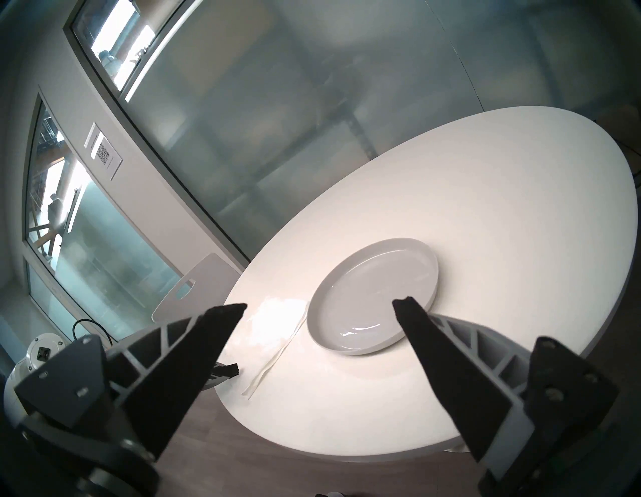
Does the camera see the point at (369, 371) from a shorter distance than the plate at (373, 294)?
Yes.
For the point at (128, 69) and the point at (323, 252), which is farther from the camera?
The point at (128, 69).
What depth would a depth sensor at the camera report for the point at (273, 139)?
41.4 inches.
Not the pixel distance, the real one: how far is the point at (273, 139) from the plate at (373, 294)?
37.1 inches.
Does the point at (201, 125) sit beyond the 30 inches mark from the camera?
Yes.
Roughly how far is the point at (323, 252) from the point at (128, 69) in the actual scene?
54.1 inches.
